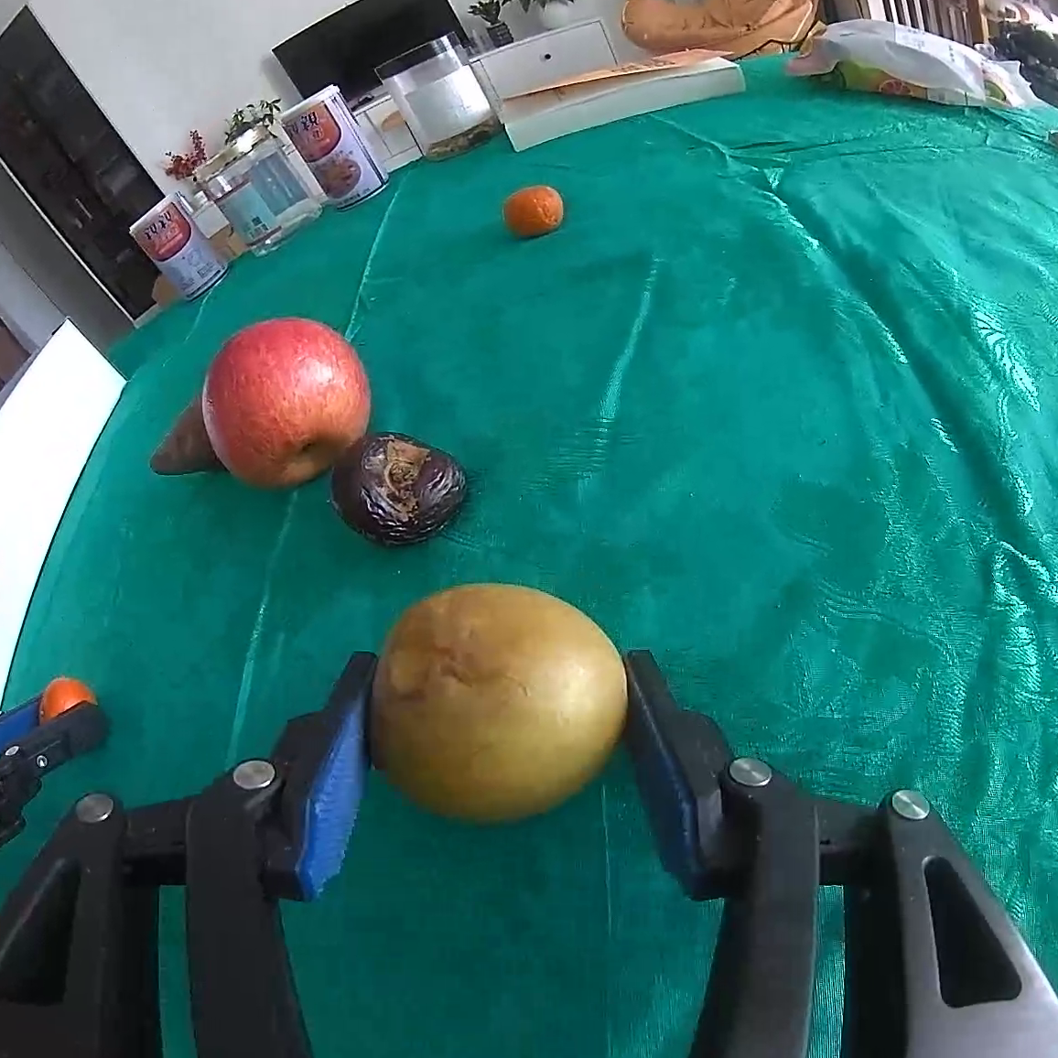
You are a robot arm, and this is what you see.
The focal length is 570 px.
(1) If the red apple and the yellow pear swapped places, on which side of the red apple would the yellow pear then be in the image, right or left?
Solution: Left.
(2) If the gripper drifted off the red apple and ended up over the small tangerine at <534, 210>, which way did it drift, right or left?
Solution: Right.
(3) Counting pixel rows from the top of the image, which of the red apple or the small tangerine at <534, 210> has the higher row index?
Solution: The red apple.
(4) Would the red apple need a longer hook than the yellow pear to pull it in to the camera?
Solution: Yes.
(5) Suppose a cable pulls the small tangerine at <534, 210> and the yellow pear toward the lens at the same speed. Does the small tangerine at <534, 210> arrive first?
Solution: No.
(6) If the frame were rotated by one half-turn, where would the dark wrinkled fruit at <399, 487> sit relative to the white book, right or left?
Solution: Right.
